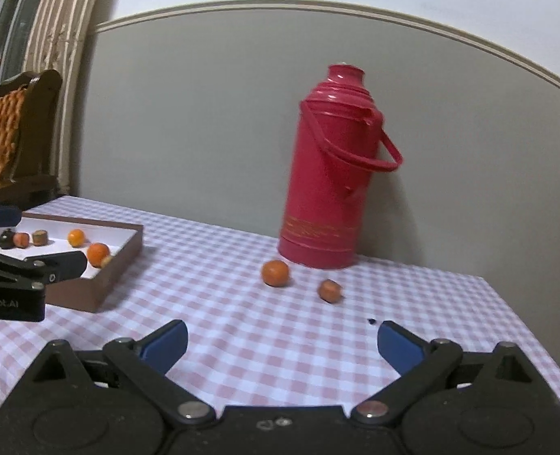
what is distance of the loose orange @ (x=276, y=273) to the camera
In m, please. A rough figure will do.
Its depth is about 0.44 m.
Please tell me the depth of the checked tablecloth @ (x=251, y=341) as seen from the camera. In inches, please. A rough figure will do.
12 in, roughly.
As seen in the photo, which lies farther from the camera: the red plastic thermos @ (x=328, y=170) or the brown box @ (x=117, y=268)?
The red plastic thermos, by depth.
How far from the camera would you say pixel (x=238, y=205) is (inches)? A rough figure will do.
It's about 28 in away.
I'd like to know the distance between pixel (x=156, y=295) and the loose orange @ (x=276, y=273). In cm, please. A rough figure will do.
They're about 17 cm apart.
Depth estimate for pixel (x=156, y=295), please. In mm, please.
368 mm, roughly.
